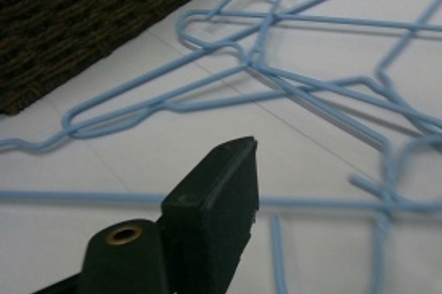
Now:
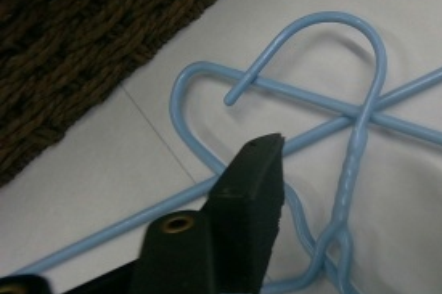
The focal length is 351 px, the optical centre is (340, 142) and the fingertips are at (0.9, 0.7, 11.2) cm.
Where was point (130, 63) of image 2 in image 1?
[154, 16]
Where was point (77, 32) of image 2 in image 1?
out of view
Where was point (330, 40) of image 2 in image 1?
[260, 1]
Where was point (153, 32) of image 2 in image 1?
[167, 1]
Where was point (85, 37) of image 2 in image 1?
out of view
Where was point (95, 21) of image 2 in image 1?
out of view
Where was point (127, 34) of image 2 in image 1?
out of view
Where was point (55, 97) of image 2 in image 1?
[114, 25]
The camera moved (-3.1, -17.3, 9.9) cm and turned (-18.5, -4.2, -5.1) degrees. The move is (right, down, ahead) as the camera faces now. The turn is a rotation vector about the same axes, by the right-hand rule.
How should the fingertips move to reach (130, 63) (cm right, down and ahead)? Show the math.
Match in image 1: (154, 16)
Lens distortion: small
Corrected for the turn = (154, 16) rotated by (18.5, 4.2, 5.1) degrees = (172, -145)
Disparity in y = -145 - 63 = -208 px
Pixels from centre = -145 - 142 = -287 px
Depth = (focal length * move down - pixels from centre * move ahead) / disparity = (351 * (-17.3) - (-287) * 9.9) / (-208) = (-6072.3 - (-2841.3)) / (-208) = -3231 / (-208) = 15.5 cm
Right of the camera = (x - centre x) * depth / focal length = (130 - 340) * 15.5 / 351 = -9.3 cm
Down from the camera = (y - centre y) * depth / focal length = (63 - 142) * 15.5 / 351 = -3.5 cm
From the fingertips = (right, down, depth) - fingertips = (-9.3, -3.5, 15.5) - (0.9, 0.7, 11.2) = (-10.2, -4.2, 4.3) cm
Between the fingers? no
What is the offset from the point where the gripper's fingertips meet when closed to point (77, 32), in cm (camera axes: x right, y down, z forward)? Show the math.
Match in image 1: out of view, so can't triangulate
Depth: about 13.2 cm
Right of the camera = (x - centre x) * depth / focal length = (77 - 340) * 13.2 / 351 = -9.9 cm
Down from the camera = (y - centre y) * depth / focal length = (32 - 142) * 13.2 / 351 = -4.1 cm
From the fingertips = (right, down, depth) - fingertips = (-9.9, -4.1, 13.2) - (0.9, 0.7, 11.2) = (-10.8, -4.8, 2.0) cm
Between the fingers? no
